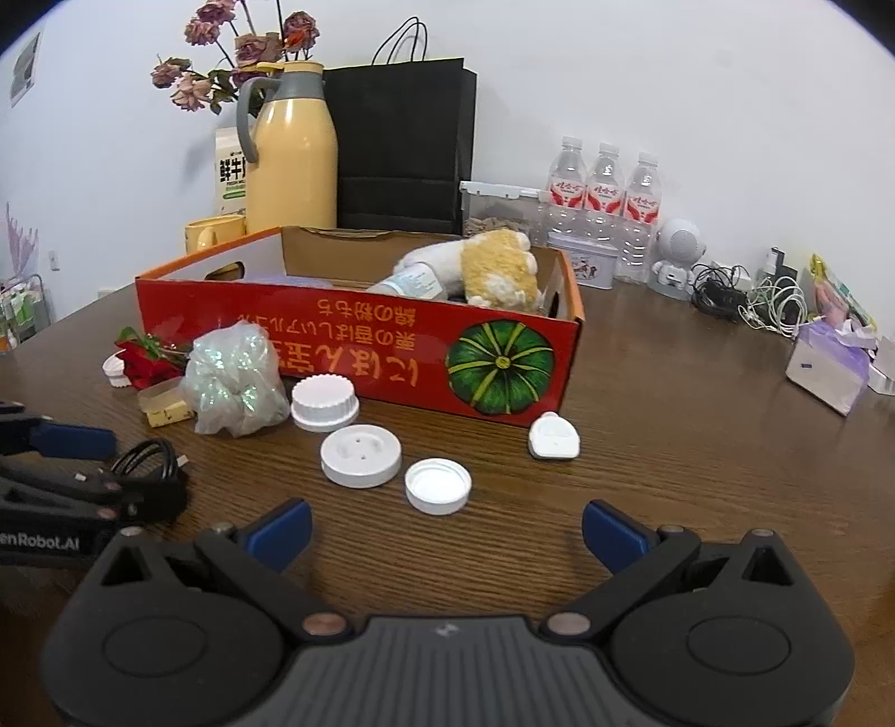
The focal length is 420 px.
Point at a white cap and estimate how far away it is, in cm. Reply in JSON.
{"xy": [438, 485], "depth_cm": 18.4}
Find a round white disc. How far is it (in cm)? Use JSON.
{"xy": [361, 454], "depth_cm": 19.7}
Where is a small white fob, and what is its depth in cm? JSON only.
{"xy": [554, 437], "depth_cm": 21.7}
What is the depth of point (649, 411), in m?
0.273
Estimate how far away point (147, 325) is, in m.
0.264
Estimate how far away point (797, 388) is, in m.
0.343
